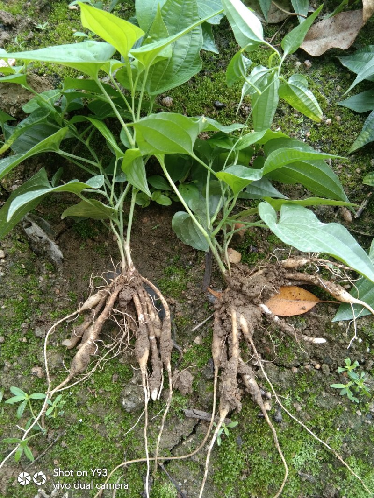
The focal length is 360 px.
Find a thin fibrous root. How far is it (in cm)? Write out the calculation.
Location: (165, 357)
Edge pixels: (151, 283), (154, 473)
Span in pixels = √((154 − 151)² + (473 − 283)²) = 190 px
True span ≈ 17.2 cm
Depth = focal length × true span ÷ span in pixels = 360 × 17.2 ÷ 190 = 32.6 cm
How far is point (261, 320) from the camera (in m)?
0.34
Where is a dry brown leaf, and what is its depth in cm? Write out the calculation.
Location: (334, 32)
Edge pixels: (303, 49), (372, 2)
Span in pixels = √((372 − 303)² + (49 − 2)²) = 83 px
True span ≈ 8.8 cm
Depth = focal length × true span ÷ span in pixels = 360 × 8.8 ÷ 83 = 38.2 cm
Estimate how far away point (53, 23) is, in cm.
39.4
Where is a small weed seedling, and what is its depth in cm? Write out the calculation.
Location: (353, 381)
Edge pixels: (346, 358), (357, 402)
Span in pixels = √((357 − 346)² + (402 − 358)²) = 45 px
True span ≈ 3.9 cm
Depth = focal length × true span ÷ span in pixels = 360 × 3.9 ÷ 45 = 31.2 cm
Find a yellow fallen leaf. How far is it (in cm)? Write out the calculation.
Location: (292, 301)
Edge pixels: (265, 304), (339, 303)
Span in pixels = √((339 − 265)² + (304 − 303)²) = 74 px
True span ≈ 7.0 cm
Depth = focal length × true span ÷ span in pixels = 360 × 7.0 ÷ 74 = 34.1 cm
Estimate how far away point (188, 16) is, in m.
0.29
